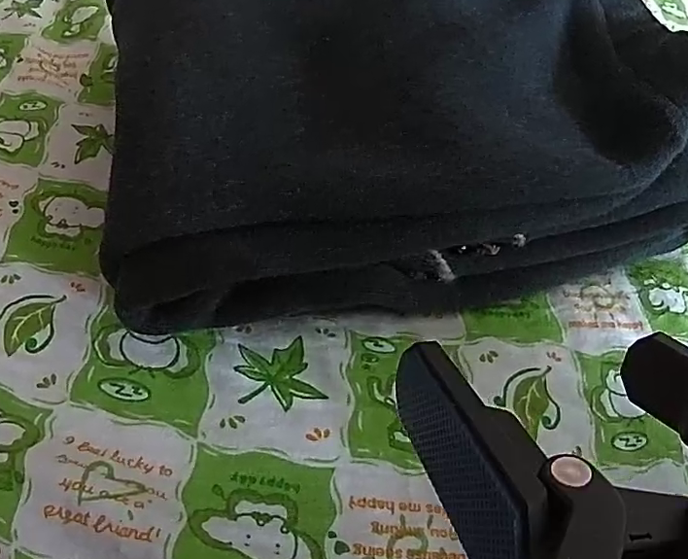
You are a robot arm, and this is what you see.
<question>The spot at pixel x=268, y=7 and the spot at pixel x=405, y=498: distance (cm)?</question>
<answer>16 cm</answer>
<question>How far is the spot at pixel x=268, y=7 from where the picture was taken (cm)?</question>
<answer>19 cm</answer>
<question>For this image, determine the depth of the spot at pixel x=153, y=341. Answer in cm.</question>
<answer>17 cm</answer>
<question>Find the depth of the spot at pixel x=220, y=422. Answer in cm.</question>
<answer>16 cm</answer>
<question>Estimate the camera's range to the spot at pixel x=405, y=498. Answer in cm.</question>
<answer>16 cm</answer>
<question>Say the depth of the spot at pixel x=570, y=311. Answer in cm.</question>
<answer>21 cm</answer>
